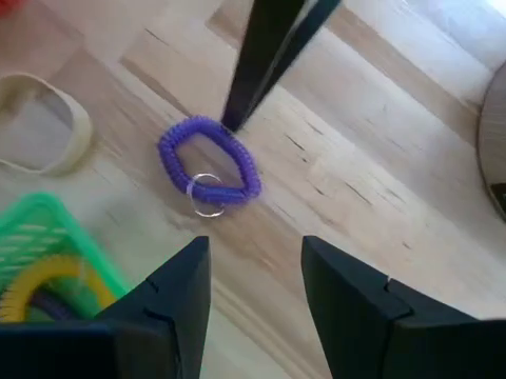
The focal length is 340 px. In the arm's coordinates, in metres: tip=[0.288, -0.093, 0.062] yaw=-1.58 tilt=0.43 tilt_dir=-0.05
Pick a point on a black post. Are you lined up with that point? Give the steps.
Black post: at (268, 53)
Going straight down, the gripper lands at: (247, 233)
Error right in the picture: about -0.001 m
Error up in the picture: about 0.053 m
Picture right, in the arm's axes = (cos(yaw), sin(yaw)) = (cos(-1.58), sin(-1.58)) = (-0.009, -1.000)
Picture up, in the arm's axes = (-sin(yaw), cos(yaw)) = (1.000, -0.009)
Move = error right * picture right + error up * picture up = -0.001 * (-0.009, -1.000) + 0.053 * (1.000, -0.009) = (0.053, 0.001) m
New position = tip + move = (0.288, -0.093) + (0.053, 0.001) = (0.341, -0.092) m
Length of the move = sqrt(0.053^2 + 0.001^2) = 0.053 m
Lined up (within 0.02 m)? 0.053 >= 0.02, so no
